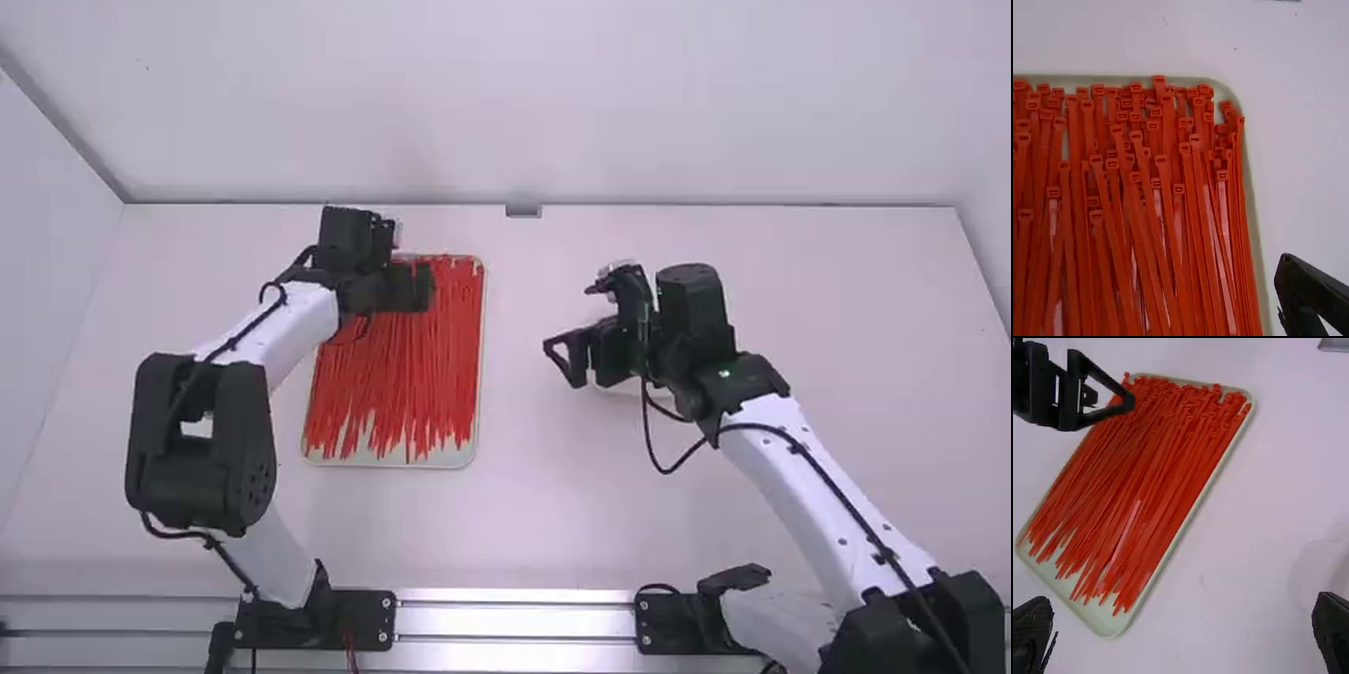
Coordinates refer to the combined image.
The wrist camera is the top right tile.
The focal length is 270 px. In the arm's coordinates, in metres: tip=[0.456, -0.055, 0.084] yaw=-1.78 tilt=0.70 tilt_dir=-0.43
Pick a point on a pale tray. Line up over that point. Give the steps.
Pale tray: pixel (1249, 209)
Where the gripper would land: (1118, 252)
Gap right in the picture: about 0.105 m
Gap up in the picture: about 0.031 m
Picture right, in the arm's axes = (cos(yaw), sin(yaw)) = (cos(-1.78), sin(-1.78)) = (-0.208, -0.978)
Picture up, in the arm's axes = (-sin(yaw), cos(yaw)) = (0.978, -0.208)
Move = gap right * picture right + gap up * picture up = 0.105 * (-0.208, -0.978) + 0.031 * (0.978, -0.208) = (0.008, -0.109) m
Target = tip + move = (0.456, -0.055) + (0.008, -0.109) = (0.464, -0.164) m
Length of the move = sqrt(0.008^2 + (-0.109)^2) = 0.109 m
Lined up to begin with (within 0.02 m)? 0.109 >= 0.02, so no
